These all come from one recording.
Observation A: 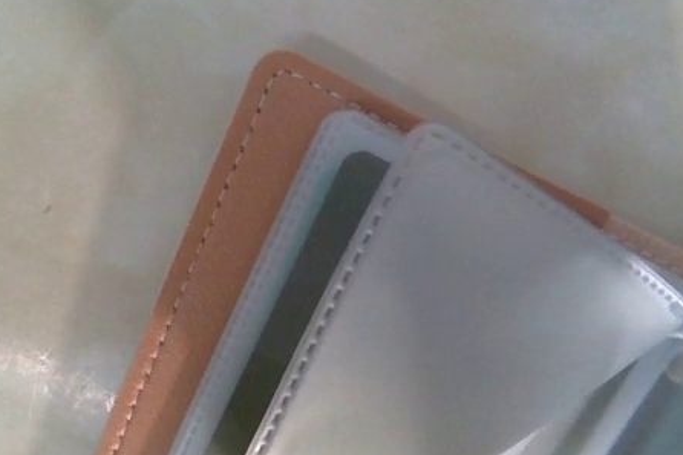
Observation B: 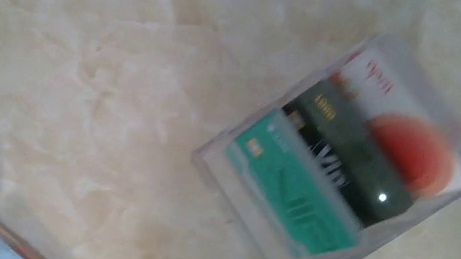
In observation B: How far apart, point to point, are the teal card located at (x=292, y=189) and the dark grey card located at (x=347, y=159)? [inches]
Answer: 1.4 in
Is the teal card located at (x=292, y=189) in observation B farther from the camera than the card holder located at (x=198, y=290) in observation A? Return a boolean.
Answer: true
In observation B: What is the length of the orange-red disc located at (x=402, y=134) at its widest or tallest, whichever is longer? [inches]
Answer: 1.8 in
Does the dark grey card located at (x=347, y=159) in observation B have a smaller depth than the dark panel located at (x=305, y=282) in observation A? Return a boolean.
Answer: false
